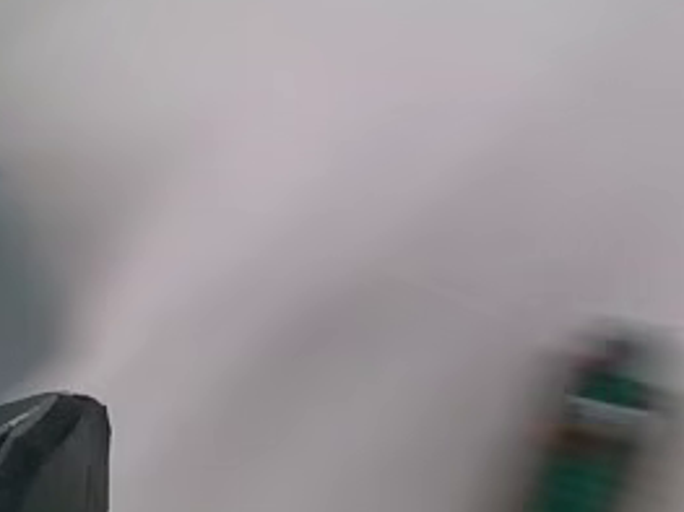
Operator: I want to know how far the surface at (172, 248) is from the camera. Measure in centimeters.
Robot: 20.6
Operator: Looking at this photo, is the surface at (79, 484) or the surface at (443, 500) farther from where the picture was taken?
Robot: surface at (443, 500)
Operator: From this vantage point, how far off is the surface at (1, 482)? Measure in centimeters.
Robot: 7.2
